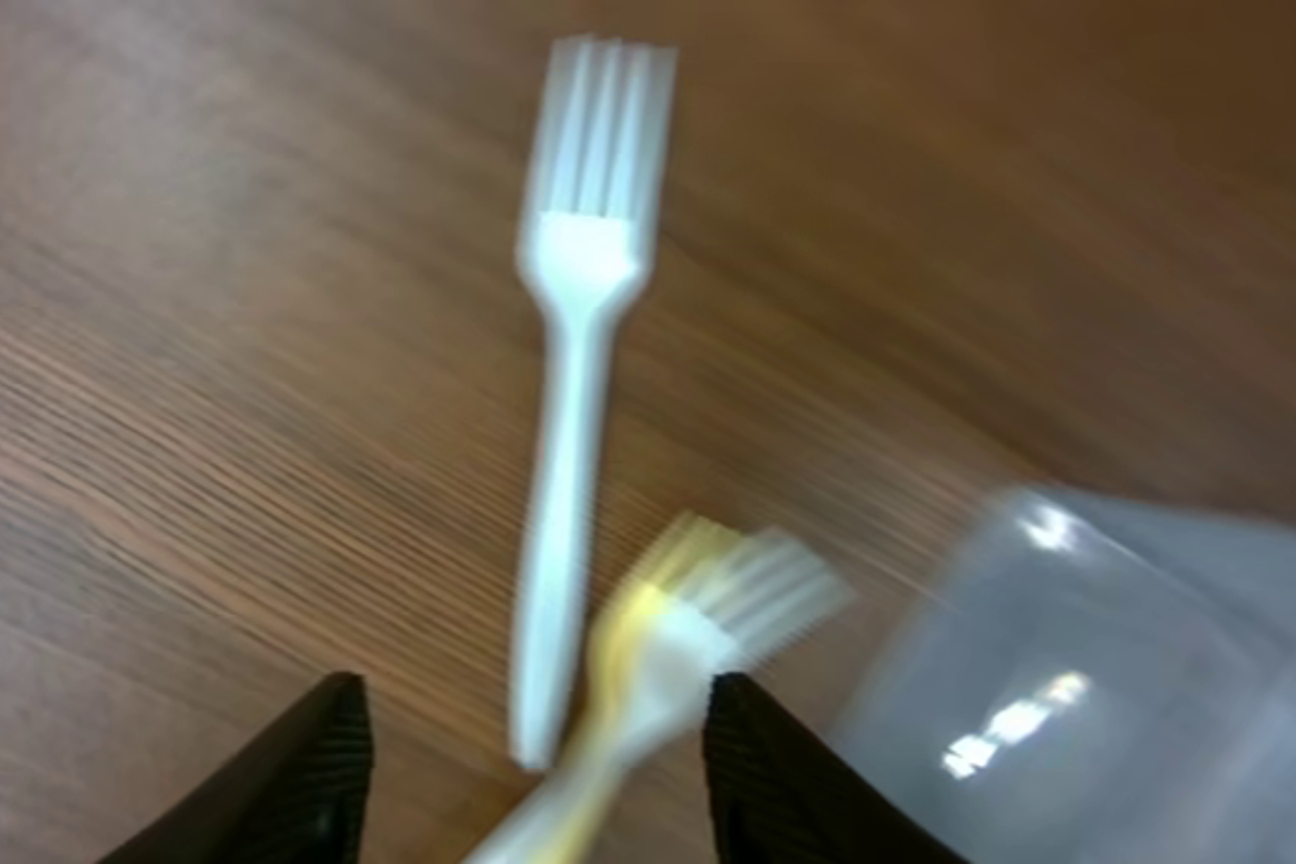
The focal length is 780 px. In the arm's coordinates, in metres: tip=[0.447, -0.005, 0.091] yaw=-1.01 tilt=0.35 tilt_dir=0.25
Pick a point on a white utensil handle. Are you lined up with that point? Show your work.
White utensil handle: pixel (558, 529)
Where the gripper would land: (495, 516)
Error right in the image ≈ 0.016 m
Error up in the image ≈ -0.003 m
Image right, in the arm's axes = (cos(yaw), sin(yaw)) = (cos(-1.01), sin(-1.01)) = (0.532, -0.847)
Image up, in the arm's axes = (-sin(yaw), cos(yaw)) = (0.847, 0.532)
Move = error right × image right + error up × image up = 0.016 × (0.532, -0.847) + (-0.003) × (0.847, 0.532) = (0.006, -0.015) m
New position = tip + move = (0.447, -0.005) + (0.006, -0.015) = (0.453, -0.020) m
Length of the move = √(0.006² + (-0.015)²) = 0.016 m
Lined up (within 0.02 m)? 0.016 < 0.02, so yes
